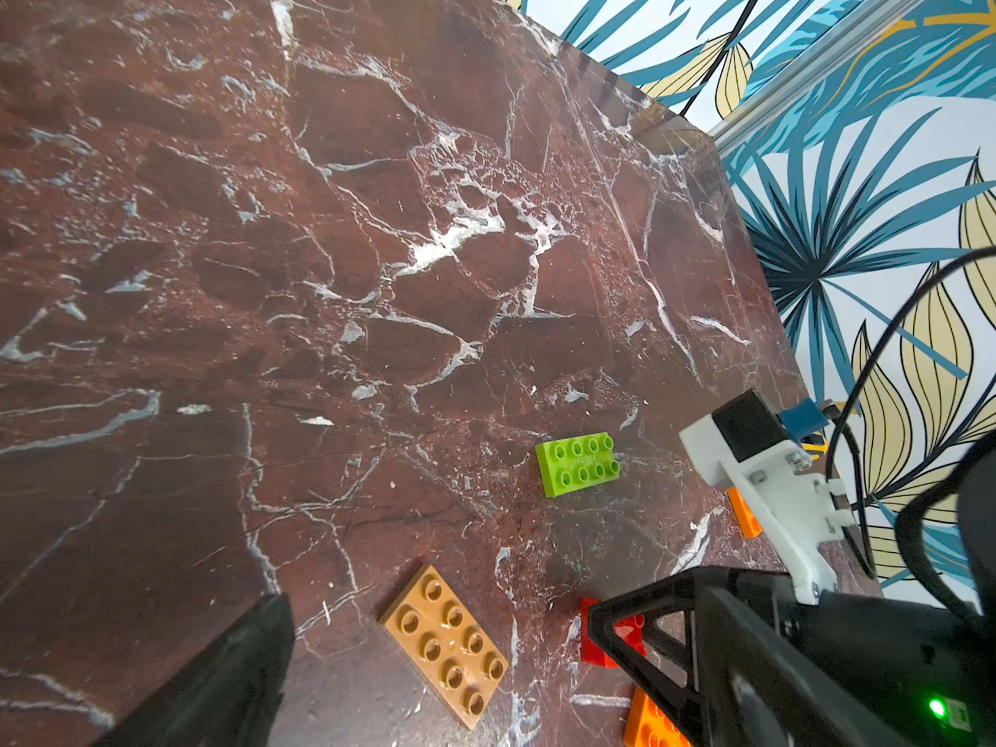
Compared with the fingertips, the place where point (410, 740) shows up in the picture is lower.
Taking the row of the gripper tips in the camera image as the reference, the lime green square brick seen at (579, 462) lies above it.
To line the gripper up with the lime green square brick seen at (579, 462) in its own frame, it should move 0.058 m right and 0.089 m down.
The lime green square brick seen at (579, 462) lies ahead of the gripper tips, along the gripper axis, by 0.162 m.
